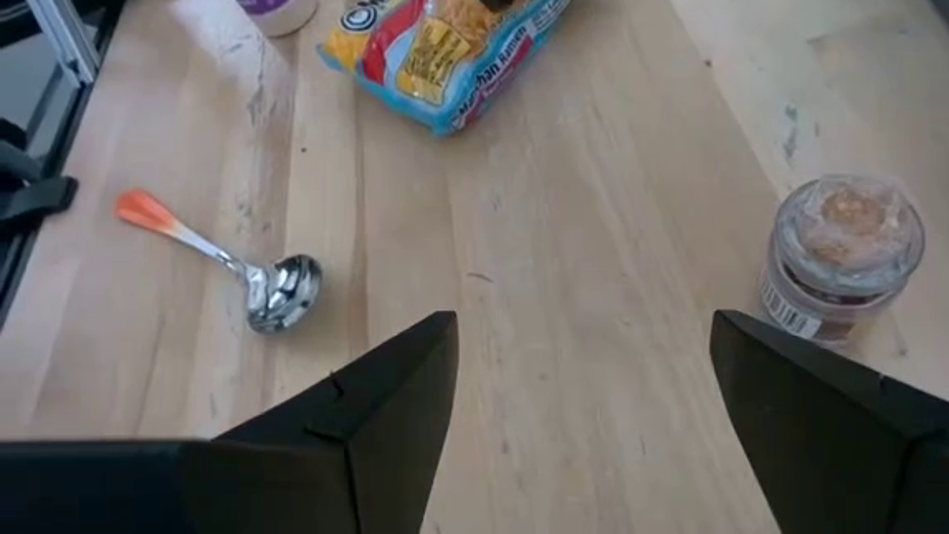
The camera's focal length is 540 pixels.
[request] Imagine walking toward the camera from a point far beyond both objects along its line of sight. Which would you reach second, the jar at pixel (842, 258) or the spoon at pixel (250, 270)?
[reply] the jar
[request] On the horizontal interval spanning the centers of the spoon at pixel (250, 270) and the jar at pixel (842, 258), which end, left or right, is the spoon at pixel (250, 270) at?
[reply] left
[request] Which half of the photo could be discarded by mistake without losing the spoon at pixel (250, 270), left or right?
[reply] right
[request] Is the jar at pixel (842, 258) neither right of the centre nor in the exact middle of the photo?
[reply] no
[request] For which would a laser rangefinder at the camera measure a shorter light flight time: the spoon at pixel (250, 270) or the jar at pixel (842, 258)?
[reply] the jar
